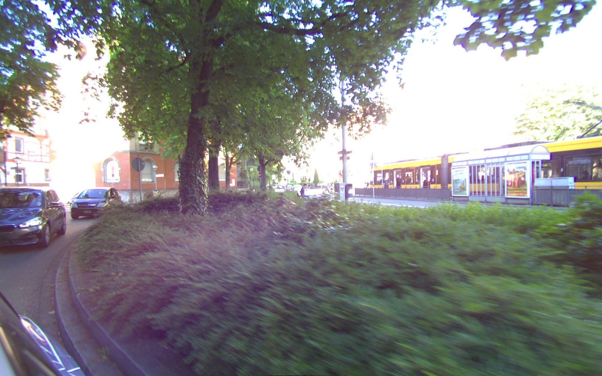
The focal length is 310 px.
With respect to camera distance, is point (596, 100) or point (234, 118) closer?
point (234, 118)

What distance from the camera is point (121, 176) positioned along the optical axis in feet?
108

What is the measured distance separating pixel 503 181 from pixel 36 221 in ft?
66.7

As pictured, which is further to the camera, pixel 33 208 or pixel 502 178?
pixel 502 178

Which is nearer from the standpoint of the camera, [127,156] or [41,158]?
[127,156]

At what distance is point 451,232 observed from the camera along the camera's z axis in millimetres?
3943

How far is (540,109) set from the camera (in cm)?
3356

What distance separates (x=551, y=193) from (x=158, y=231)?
56.2 feet

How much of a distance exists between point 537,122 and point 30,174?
6195cm

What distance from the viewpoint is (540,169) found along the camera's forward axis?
15733 mm

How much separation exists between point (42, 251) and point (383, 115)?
1026 centimetres

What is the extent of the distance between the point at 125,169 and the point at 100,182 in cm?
321

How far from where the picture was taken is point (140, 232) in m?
5.42

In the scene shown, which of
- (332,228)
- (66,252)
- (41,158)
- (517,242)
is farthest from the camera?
(41,158)

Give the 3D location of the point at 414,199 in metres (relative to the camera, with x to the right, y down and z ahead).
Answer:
(9.59, 0.97, 25.30)

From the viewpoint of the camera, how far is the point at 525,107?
34.6 m

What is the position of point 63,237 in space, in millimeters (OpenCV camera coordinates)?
(-7505, 1590, 10083)

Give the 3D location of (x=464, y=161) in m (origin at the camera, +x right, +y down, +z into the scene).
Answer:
(10.59, -1.56, 19.67)

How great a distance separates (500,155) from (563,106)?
2675 centimetres

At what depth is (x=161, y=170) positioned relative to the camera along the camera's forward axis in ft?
119

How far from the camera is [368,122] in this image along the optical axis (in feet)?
34.7

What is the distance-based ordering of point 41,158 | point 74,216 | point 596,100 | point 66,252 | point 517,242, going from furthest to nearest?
point 41,158 > point 596,100 > point 74,216 > point 66,252 > point 517,242

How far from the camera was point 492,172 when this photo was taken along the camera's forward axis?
58.4 feet
